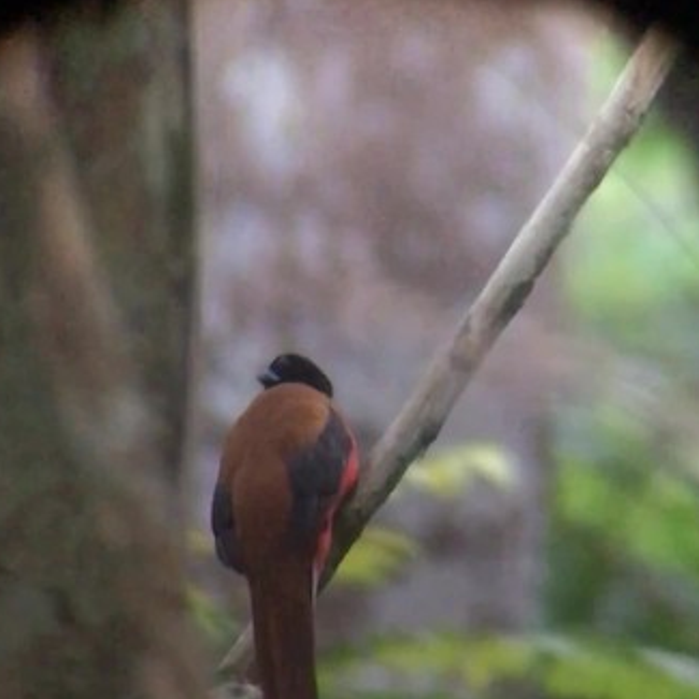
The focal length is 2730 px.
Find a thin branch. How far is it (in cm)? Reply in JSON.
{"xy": [495, 302], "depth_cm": 176.1}
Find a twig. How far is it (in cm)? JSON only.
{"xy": [164, 633], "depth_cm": 158.8}
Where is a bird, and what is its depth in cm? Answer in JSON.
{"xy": [284, 530], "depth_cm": 168.4}
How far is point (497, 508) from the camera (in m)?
2.172
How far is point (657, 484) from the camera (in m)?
2.106
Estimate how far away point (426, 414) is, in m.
1.741
